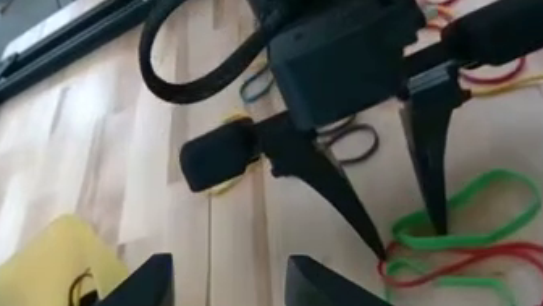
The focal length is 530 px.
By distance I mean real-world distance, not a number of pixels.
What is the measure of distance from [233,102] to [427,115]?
0.22 meters

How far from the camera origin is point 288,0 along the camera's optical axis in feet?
0.84

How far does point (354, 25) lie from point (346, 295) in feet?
0.47

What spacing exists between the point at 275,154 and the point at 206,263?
118 mm

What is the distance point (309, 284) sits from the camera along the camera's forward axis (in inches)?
3.59

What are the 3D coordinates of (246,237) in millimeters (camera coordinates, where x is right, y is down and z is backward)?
(-18, 56, -350)

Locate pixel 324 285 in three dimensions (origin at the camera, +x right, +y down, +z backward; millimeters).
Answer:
(9, 23, -91)

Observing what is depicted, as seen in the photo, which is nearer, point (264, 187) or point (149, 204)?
point (264, 187)

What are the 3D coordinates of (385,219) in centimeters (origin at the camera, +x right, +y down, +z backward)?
(6.4, 3.9, -31.4)

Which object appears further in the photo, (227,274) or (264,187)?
(264,187)

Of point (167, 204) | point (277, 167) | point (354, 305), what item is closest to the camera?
point (354, 305)

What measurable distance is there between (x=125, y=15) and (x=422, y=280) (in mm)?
489

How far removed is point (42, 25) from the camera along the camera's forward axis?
79.4cm

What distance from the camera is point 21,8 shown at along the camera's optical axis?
11.772 ft

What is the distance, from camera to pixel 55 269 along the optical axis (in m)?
0.36

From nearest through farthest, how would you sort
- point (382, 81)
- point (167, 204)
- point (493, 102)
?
point (382, 81), point (493, 102), point (167, 204)

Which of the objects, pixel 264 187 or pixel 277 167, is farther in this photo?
pixel 264 187

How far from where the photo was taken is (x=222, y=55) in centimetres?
49.9

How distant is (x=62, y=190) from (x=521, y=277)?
1.290 feet

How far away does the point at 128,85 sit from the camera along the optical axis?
55.2 cm

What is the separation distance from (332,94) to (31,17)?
370.2 cm

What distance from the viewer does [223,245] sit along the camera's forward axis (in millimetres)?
355

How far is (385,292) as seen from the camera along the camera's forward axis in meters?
0.29
